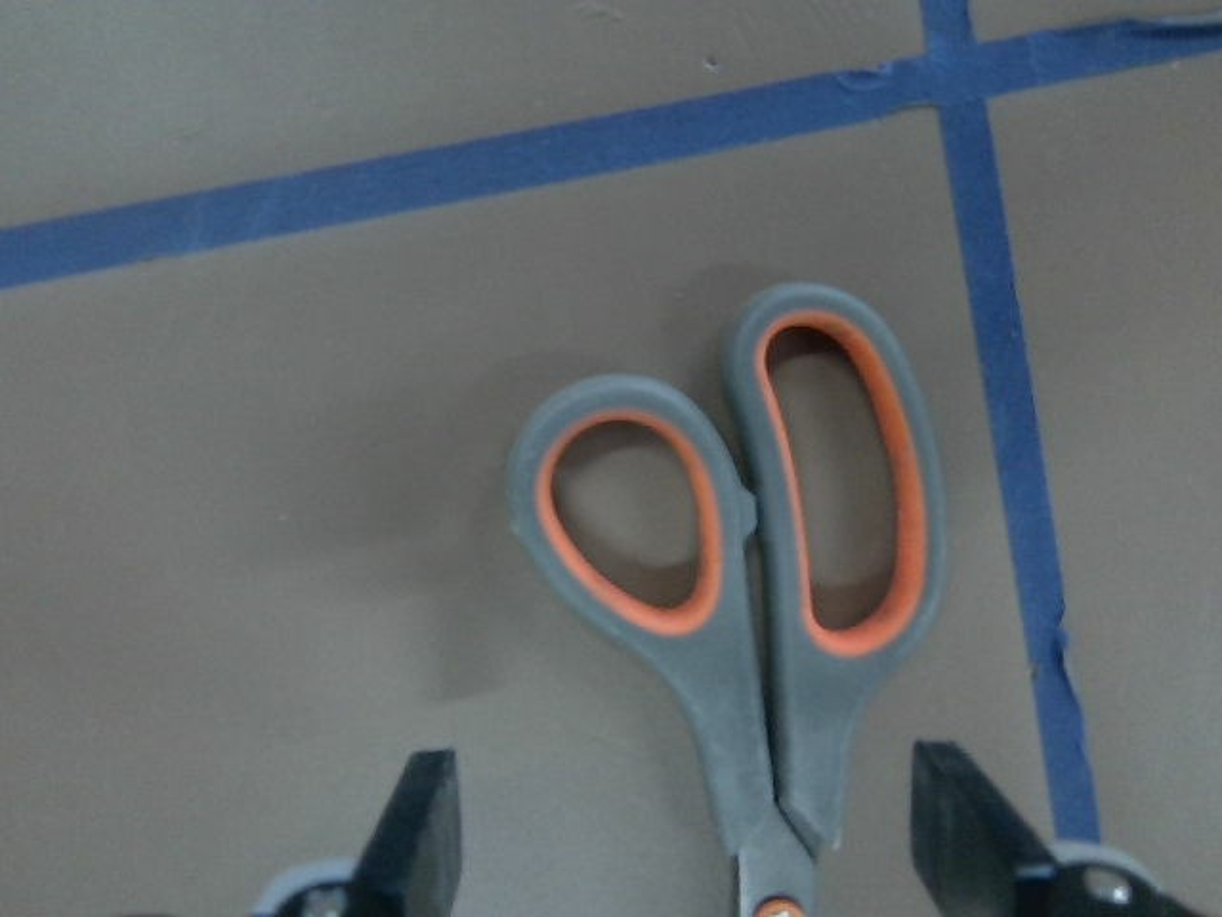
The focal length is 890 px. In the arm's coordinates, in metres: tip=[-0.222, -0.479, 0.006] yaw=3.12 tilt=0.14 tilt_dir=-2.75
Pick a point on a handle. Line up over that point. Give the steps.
Handle: at (697, 640)
Going straight down, the gripper lands at: (669, 756)
Error right in the picture ≈ 0.004 m
Error up in the picture ≈ 0.025 m
Picture right, in the arm's axes = (cos(yaw), sin(yaw)) = (cos(3.12), sin(3.12)) = (-1.000, 0.022)
Picture up, in the arm's axes = (-sin(yaw), cos(yaw)) = (-0.022, -1.000)
Move = error right × picture right + error up × picture up = 0.004 × (-1.000, 0.022) + 0.025 × (-0.022, -1.000) = (-0.005, -0.025) m
New position = tip + move = (-0.222, -0.479) + (-0.005, -0.025) = (-0.227, -0.504) m
Distance to move = √((-0.005)² + (-0.025)²) = 0.025 m
Lined up before moving (within 0.02 m)? 0.025 ≥ 0.02, so no
